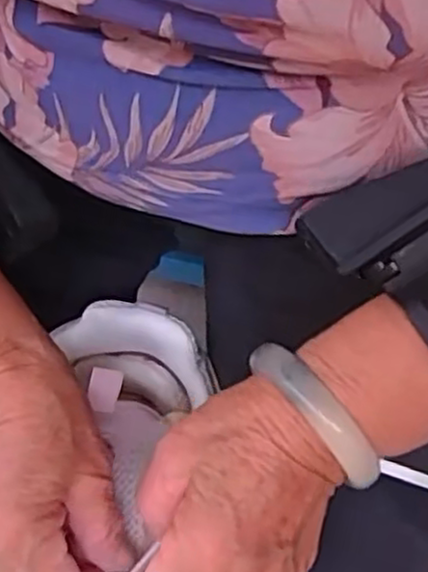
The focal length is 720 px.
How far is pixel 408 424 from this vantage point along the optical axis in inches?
10.34

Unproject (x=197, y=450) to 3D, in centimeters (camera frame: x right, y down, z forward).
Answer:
(-0.7, 6.3, 26.9)

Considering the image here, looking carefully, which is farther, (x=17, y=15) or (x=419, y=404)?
(x=17, y=15)

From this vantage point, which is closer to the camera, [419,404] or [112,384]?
[419,404]

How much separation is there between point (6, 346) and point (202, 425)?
0.083 meters

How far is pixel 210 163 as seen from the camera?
31.1cm

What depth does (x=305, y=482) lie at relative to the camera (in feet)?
0.877

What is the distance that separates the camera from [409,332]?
259 mm

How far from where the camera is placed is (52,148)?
33.3cm

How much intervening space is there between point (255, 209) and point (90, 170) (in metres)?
0.078

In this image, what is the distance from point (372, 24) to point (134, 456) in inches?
8.34

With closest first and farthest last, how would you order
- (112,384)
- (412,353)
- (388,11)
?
(388,11) → (412,353) → (112,384)

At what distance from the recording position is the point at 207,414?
27.7 cm

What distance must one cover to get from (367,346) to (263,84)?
0.342 feet

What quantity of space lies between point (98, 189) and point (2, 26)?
0.083 meters

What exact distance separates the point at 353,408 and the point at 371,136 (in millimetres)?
109

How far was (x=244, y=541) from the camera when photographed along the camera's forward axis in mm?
250

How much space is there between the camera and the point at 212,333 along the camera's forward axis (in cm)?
39.9

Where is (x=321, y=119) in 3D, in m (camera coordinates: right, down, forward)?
(0.040, -0.063, 0.287)

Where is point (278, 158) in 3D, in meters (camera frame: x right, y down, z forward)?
(0.025, -0.051, 0.302)

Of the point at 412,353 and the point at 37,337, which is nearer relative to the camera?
the point at 412,353

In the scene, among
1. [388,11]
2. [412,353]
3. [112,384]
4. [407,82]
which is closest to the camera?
[388,11]

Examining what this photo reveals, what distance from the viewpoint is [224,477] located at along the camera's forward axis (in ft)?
0.844
